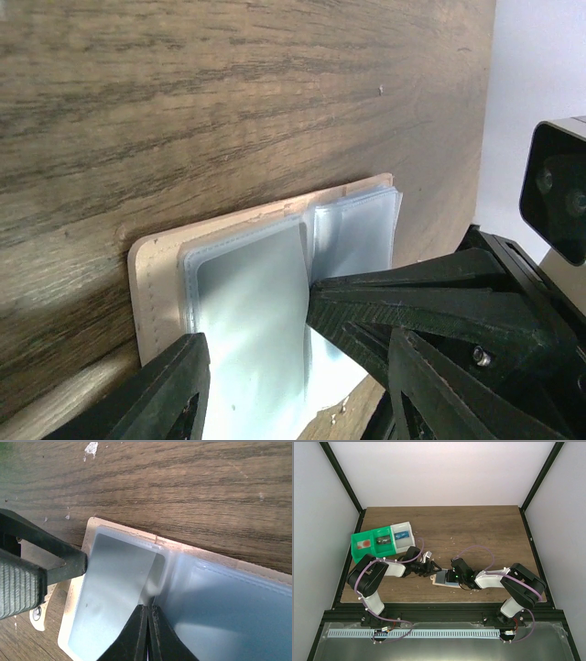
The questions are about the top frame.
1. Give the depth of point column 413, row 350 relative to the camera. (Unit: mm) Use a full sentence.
Point column 413, row 350 appears at a camera distance of 80 millimetres.
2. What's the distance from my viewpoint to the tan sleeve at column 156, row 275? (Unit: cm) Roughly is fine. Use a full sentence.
The tan sleeve at column 156, row 275 has a depth from the camera of 9 centimetres.
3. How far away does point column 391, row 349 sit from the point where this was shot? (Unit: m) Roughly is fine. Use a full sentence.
In camera coordinates, point column 391, row 349 has a depth of 0.10 metres.
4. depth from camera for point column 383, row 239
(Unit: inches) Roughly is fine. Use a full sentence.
Point column 383, row 239 sits 7 inches from the camera.
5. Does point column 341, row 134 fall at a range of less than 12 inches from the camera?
Yes
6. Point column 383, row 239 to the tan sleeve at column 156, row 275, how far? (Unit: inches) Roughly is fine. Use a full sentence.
Going straight from point column 383, row 239 to the tan sleeve at column 156, row 275 covers 5 inches.
